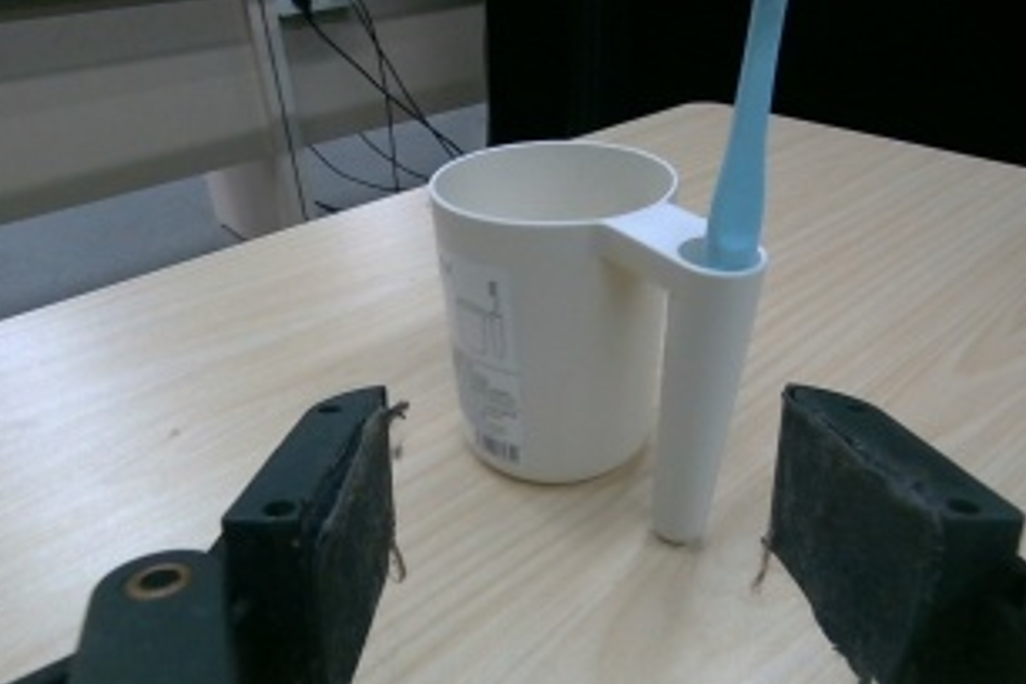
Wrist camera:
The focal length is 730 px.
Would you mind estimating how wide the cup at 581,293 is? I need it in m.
I'd say 0.089 metres.
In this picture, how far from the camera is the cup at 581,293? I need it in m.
I'd estimate 0.206 metres.
